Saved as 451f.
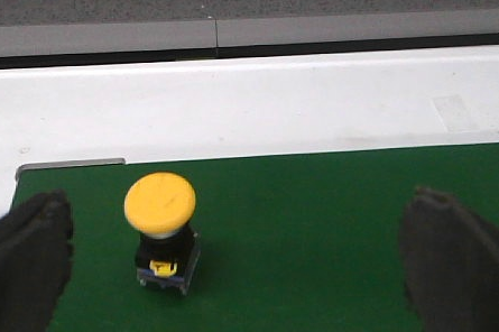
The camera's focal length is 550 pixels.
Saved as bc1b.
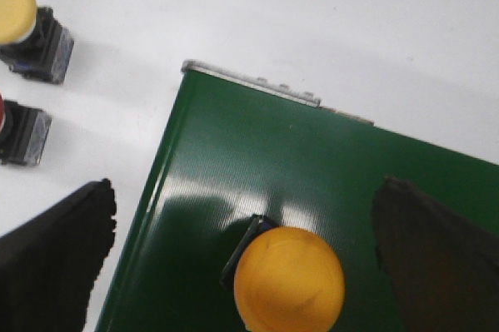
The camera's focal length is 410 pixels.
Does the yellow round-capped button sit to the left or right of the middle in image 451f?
Left
